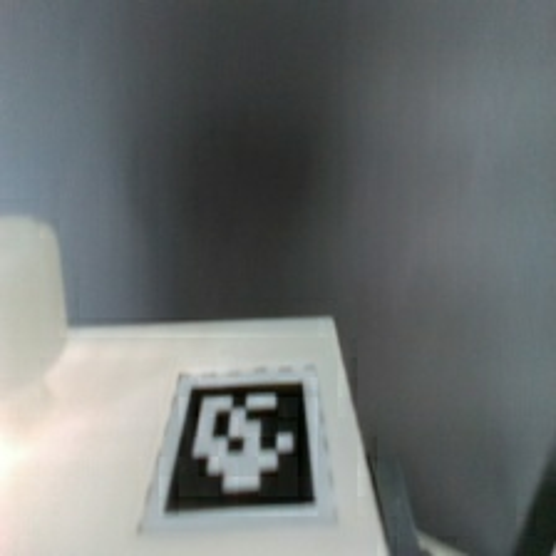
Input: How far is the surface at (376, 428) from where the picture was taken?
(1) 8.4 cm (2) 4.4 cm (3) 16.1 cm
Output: 3
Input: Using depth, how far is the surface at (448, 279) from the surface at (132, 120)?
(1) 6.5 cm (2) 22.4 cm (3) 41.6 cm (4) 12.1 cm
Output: 4
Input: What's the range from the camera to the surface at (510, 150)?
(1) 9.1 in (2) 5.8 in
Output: 2
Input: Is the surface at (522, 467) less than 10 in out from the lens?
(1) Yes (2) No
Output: 1
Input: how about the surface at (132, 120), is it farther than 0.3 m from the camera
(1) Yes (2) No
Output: 2
